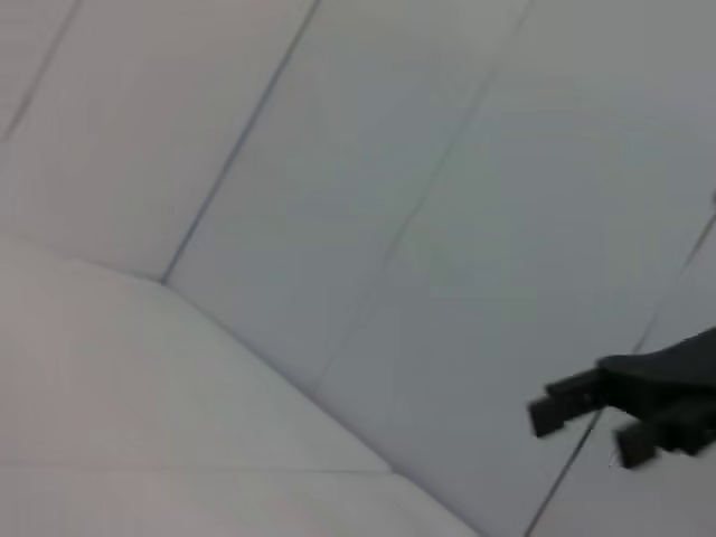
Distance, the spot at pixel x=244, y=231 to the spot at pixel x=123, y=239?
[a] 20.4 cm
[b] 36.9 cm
a
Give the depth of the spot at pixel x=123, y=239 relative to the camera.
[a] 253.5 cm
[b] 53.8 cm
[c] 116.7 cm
c
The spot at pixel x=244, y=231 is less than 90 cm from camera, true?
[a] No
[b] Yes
a
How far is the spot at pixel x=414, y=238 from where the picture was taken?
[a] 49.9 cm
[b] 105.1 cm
b
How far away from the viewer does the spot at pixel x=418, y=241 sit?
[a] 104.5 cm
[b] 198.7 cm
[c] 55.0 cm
a
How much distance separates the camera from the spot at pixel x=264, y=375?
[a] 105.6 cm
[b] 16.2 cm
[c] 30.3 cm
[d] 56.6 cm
a
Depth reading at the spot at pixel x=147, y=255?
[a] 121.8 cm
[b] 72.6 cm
a
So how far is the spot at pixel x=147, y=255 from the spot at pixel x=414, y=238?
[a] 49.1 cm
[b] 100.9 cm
a
